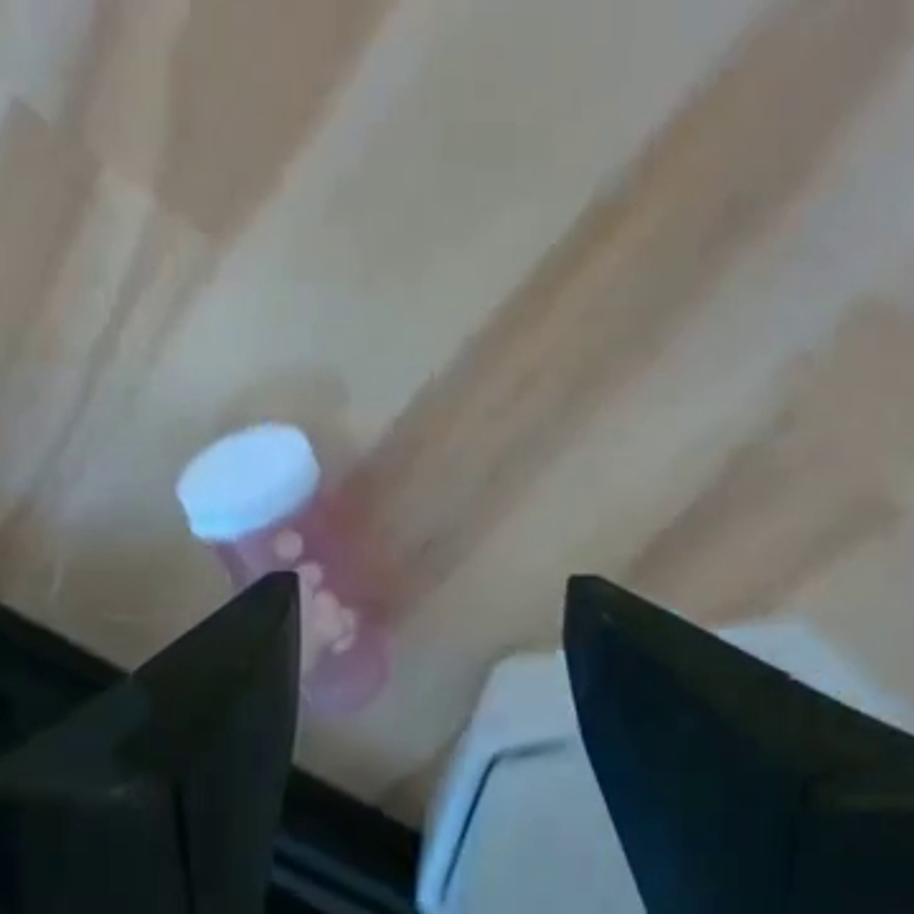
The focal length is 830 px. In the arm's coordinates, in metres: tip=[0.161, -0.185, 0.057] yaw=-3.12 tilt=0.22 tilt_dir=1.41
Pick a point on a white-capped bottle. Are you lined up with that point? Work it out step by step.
White-capped bottle: pixel (280, 549)
Going straight down, the gripper lands at: (425, 376)
Error right in the picture ≈ -0.032 m
Error up in the picture ≈ -0.045 m
Picture right, in the arm's axes = (cos(yaw), sin(yaw)) = (cos(-3.12), sin(-3.12)) = (-1.000, -0.022)
Picture up, in the arm's axes = (-sin(yaw), cos(yaw)) = (0.022, -1.000)
Move = error right × picture right + error up × picture up = -0.032 × (-1.000, -0.022) + (-0.045) × (0.022, -1.000) = (0.031, 0.046) m
Target = tip + move = (0.161, -0.185) + (0.031, 0.046) = (0.192, -0.139) m
Distance to move = √(0.031² + 0.046²) = 0.055 m
Lined up (within 0.02 m)? 0.055 ≥ 0.02, so no
